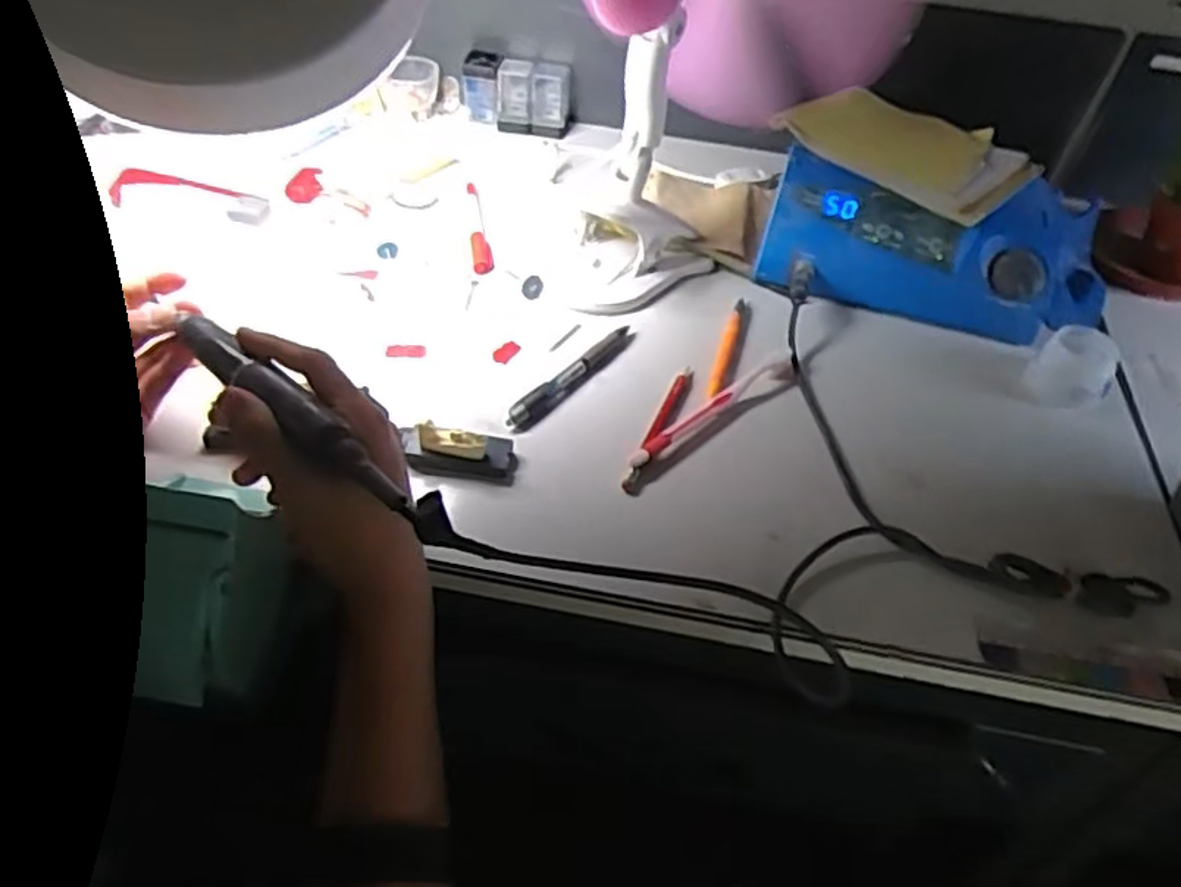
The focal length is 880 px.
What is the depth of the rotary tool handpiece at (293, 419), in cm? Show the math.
Edge pixels: (184, 316), (413, 518)
Actual size parallel to the image plane ~ 16.0 cm
Size in pixels = sqrt((413 - 184)**2 + (518 - 316)**2) = 305 px
Depth = focal length * actual size / size in pixels = 880 * 16.0 / 305 = 46.2 cm
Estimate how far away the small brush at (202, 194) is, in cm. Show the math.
Edge pixels: (107, 189), (270, 209)
Actual size parallel to the image plane ~ 14.4 cm
Size in pixels = sqrt((270 - 107)**2 + (209 - 189)**2) = 164 px
Depth = focal length * actual size / size in pixels = 880 * 14.4 / 164 = 77.3 cm
